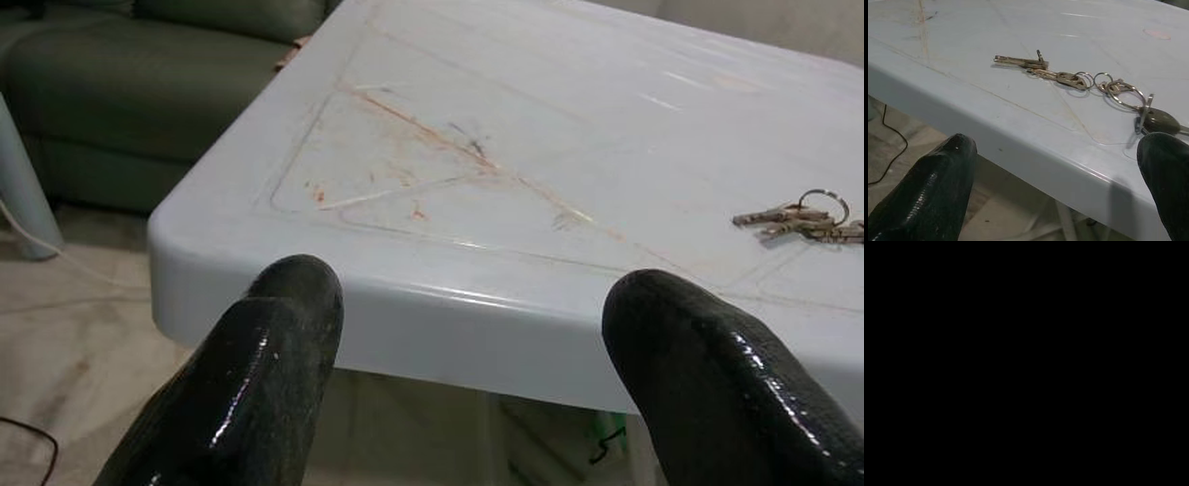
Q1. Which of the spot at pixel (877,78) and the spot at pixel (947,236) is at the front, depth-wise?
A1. the spot at pixel (947,236)

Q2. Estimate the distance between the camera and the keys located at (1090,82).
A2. about 239 mm

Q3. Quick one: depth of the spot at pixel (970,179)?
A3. about 92 mm

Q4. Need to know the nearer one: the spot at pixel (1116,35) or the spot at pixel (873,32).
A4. the spot at pixel (873,32)

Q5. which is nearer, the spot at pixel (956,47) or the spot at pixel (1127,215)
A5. the spot at pixel (1127,215)

